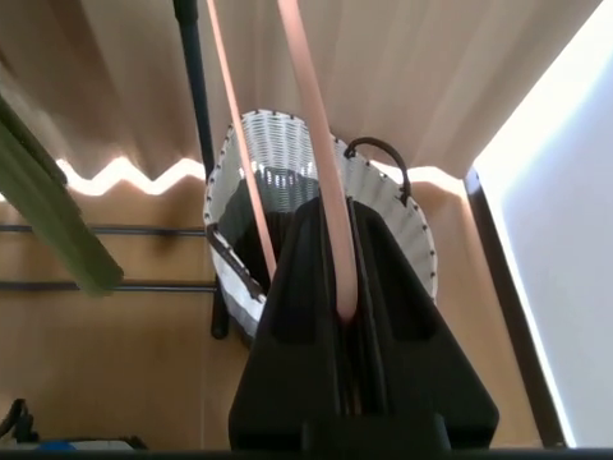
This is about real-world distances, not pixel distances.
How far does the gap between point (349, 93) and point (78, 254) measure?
0.67 meters

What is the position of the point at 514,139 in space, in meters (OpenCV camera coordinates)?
(0.530, -0.230, 1.047)

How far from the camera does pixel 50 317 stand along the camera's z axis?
36.54 inches

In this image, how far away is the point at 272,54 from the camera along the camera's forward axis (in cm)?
86.0

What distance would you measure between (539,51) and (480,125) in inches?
9.77

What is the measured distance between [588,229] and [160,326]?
957 mm

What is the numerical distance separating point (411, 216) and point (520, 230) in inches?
19.69

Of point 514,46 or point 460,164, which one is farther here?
point 460,164

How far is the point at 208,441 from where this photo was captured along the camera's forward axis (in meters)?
0.88

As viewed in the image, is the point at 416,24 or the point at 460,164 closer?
the point at 416,24

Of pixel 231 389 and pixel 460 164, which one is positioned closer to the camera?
pixel 231 389

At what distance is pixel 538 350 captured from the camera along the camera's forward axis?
1.00 metres

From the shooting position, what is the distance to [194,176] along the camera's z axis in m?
1.15

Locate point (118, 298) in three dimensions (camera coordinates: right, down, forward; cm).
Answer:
(-44.4, 16.2, 96.7)

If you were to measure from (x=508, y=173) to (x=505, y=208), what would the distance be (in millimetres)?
96

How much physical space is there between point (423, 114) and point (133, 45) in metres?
0.69

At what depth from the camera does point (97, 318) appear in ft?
3.09

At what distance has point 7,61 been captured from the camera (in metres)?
0.78

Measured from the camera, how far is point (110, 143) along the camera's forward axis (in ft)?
3.53

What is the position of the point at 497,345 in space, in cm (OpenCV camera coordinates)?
(50.6, 30.7, 108.3)

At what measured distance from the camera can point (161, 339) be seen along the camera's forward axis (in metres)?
0.94
